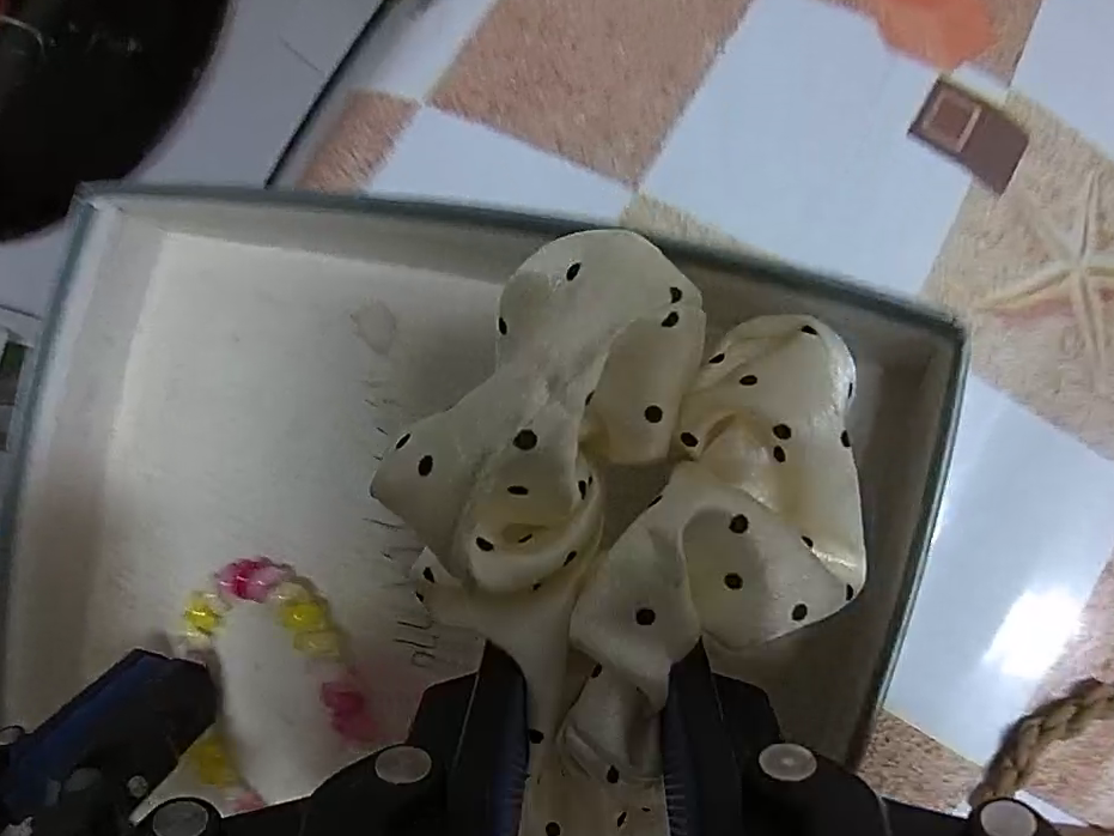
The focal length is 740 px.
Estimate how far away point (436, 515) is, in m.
0.103
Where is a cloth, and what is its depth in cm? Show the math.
Position in the image: (750, 544)
Edges: (449, 409), (750, 648)
Span in pixels = sqrt((750 - 449)^2 + (648 - 409)^2) = 384 px
Physical span ≈ 5.4 cm
Depth = focal length * physical span / span in pixels = 740 * 5.4 / 384 = 10.4 cm
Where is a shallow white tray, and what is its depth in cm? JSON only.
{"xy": [232, 361], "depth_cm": 17.4}
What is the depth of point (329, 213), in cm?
13.9
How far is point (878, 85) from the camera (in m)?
0.142
